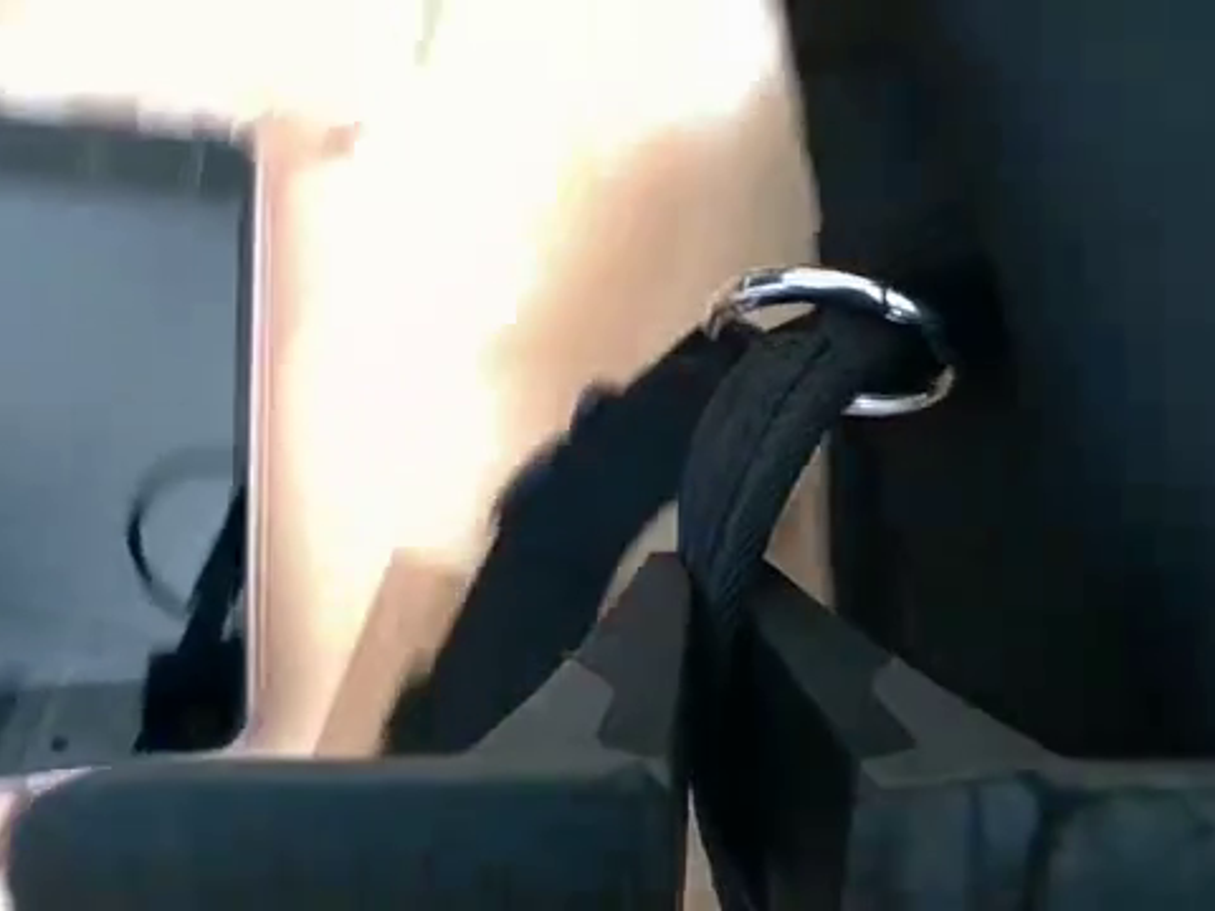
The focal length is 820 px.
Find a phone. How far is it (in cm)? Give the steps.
Location: (62, 623)
Endpoints: (44, 769), (107, 119)
Apparent span = √((107 − 44)² + (769 − 119)²) = 653 px
Real span ≈ 15.1 cm
Distance from the camera = focal length × real span ÷ apparent span = 820 × 15.1 ÷ 653 = 19.0 cm
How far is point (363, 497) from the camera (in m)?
0.20
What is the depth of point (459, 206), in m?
0.22
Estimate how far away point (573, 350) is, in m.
0.23
